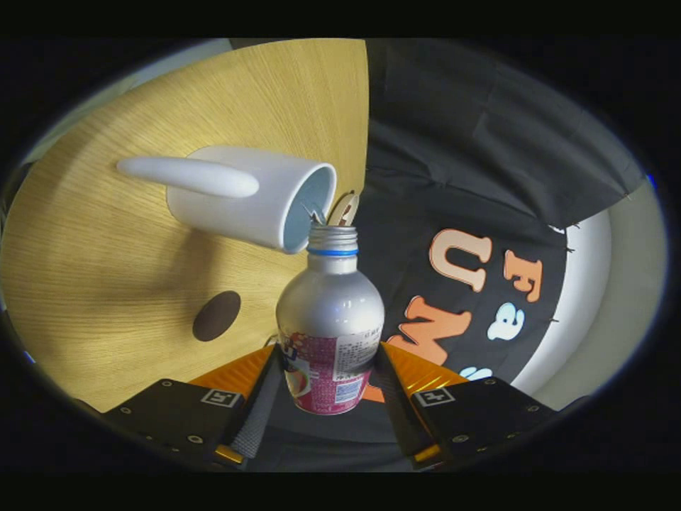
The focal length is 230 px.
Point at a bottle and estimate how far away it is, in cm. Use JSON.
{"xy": [330, 312], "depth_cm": 10.5}
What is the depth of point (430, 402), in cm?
6.4
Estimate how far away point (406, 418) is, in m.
0.065
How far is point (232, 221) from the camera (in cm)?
10.1
